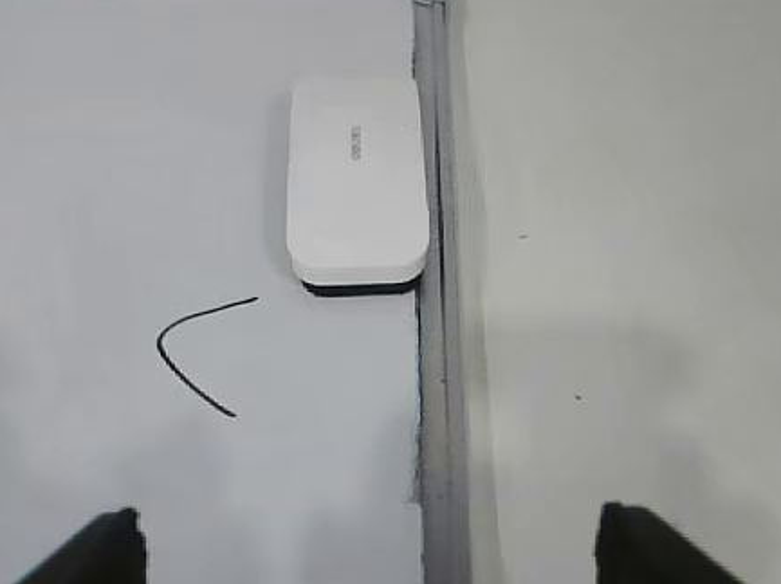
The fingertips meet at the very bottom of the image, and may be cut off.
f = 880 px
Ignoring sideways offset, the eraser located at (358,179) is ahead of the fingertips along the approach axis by 0.293 m.
